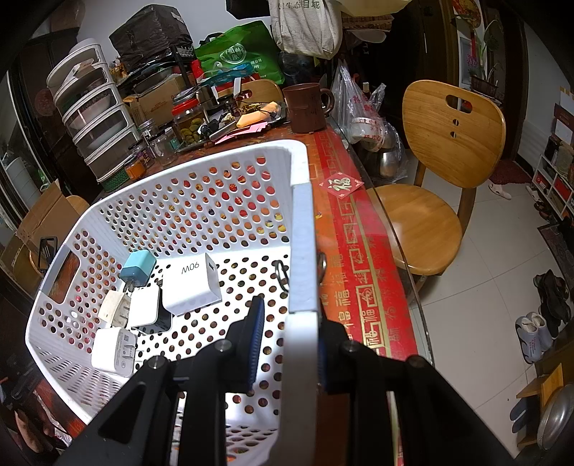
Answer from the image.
### depth from camera for the basket @ 301,229
(A) 0.179 m
(B) 0.100 m
B

### How far off is the surface at 207,110 from whoever took this picture?
(A) 0.566 m
(B) 0.348 m
A

### Is it the surface at 116,249 or the surface at 276,153 that's closer to the camera?
(A) the surface at 116,249
(B) the surface at 276,153
B

### Which one is more in the foreground, the surface at 428,375 or the surface at 376,246?
(A) the surface at 428,375
(B) the surface at 376,246
A

### What's the depth of the surface at 258,235 in this frame?
(A) 0.363 m
(B) 0.241 m
(C) 0.160 m
(D) 0.106 m
B

### Estimate the camera's range to the surface at 166,243.
(A) 0.414 m
(B) 0.167 m
(C) 0.263 m
(D) 0.106 m
C

### In the actual world, the surface at 116,249 is how far from the basket @ 301,229?
(A) 0.059 m
(B) 0.303 m
(C) 0.102 m
(D) 0.176 m
B

